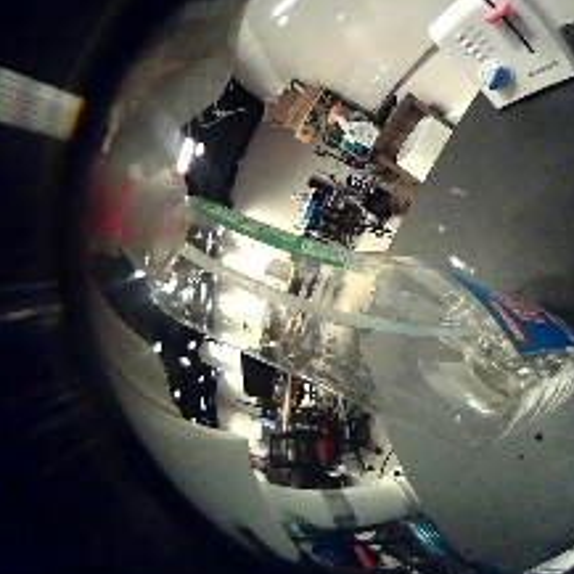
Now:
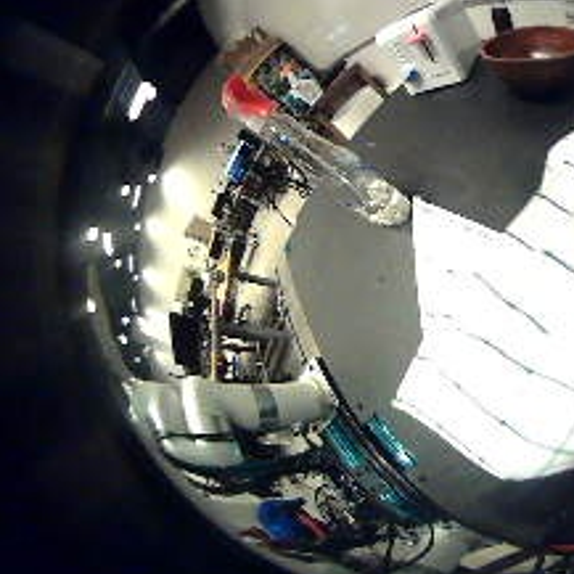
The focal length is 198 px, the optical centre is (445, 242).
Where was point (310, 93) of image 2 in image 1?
[366, 135]
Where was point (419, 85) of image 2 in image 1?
[509, 93]
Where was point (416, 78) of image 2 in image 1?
[504, 81]
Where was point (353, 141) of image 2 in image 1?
[428, 182]
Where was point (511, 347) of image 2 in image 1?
out of view
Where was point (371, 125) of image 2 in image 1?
[449, 161]
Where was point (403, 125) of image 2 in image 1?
[505, 156]
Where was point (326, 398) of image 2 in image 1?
[415, 505]
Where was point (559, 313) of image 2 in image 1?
out of view
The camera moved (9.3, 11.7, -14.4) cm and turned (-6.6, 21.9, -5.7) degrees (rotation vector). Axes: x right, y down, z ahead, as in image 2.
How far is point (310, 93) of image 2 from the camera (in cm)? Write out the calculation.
Match in image 1: (366, 135)
Lens distortion: too large to triangulate
Depth ≈ 77.7 cm
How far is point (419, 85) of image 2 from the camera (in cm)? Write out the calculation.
Match in image 1: (509, 93)
Lens distortion: too large to triangulate
Depth ≈ 40.8 cm
